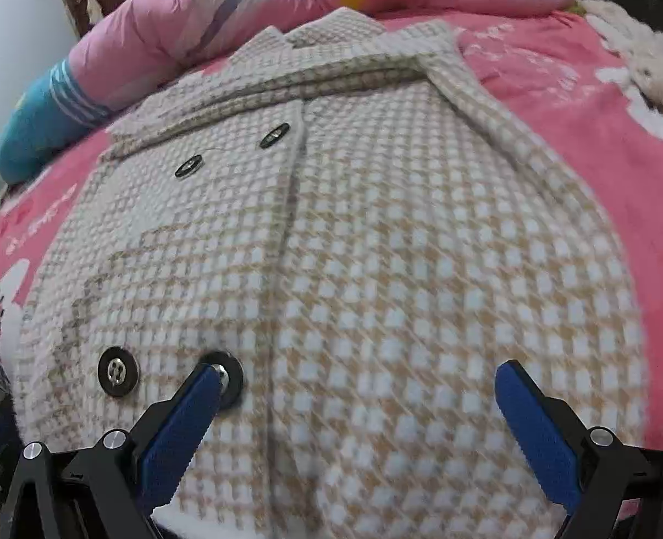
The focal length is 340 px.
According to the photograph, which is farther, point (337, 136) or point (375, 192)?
point (337, 136)

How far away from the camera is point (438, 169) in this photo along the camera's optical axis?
172mm

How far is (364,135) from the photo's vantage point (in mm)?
209

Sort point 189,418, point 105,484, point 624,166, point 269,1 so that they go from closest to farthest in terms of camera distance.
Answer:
point 105,484 < point 189,418 < point 624,166 < point 269,1

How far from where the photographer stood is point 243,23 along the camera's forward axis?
0.57 m

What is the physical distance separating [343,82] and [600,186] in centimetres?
20.6

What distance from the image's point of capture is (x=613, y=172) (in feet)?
0.51

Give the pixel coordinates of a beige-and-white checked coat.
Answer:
[352,254]

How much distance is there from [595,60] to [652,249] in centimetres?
38.3

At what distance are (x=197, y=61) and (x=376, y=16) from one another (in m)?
0.42

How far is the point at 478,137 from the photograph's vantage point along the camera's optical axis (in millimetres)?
181

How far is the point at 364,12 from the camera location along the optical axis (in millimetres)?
574

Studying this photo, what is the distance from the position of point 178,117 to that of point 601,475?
1.259 ft

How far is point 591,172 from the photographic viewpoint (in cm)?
16.0

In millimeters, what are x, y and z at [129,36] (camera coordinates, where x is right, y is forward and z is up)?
(-456, 512, 505)

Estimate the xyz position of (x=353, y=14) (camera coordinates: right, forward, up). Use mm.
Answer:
(24, 402, 380)

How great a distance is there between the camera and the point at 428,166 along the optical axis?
0.576 ft

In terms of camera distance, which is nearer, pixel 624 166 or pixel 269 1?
pixel 624 166
